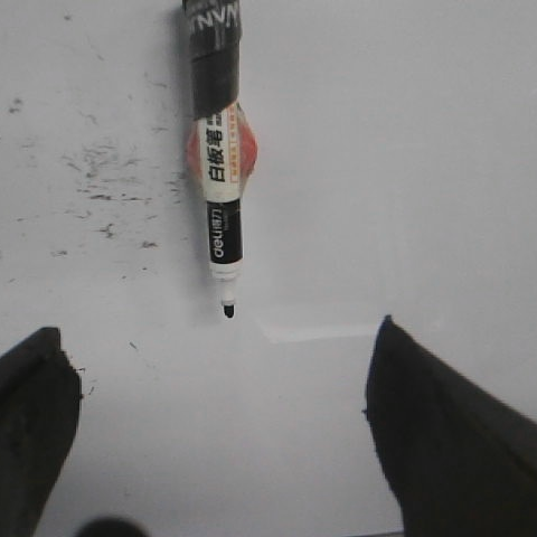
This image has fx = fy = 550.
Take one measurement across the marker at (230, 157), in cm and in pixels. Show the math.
Actual size ~ 2.7 cm
Endpoints: (189, 159), (254, 157)
Apparent size = sqrt((254 - 189)**2 + (159 - 157)**2) = 65 px
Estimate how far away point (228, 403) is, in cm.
29.5
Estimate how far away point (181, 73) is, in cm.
22.7
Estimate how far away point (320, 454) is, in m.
0.32
